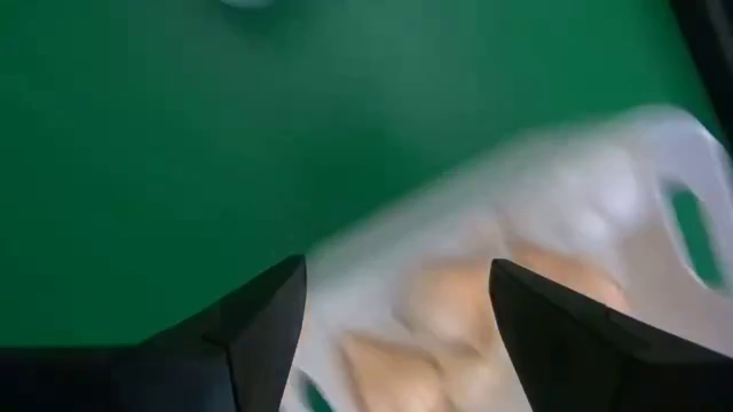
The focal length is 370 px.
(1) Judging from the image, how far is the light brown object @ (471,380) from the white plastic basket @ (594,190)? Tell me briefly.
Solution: 127 mm
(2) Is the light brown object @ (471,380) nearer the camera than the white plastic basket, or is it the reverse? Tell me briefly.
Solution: The white plastic basket is the nearer one.
